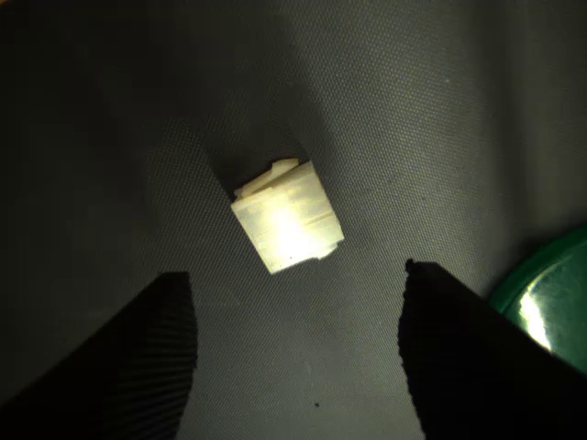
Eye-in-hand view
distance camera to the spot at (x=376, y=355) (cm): 21.3
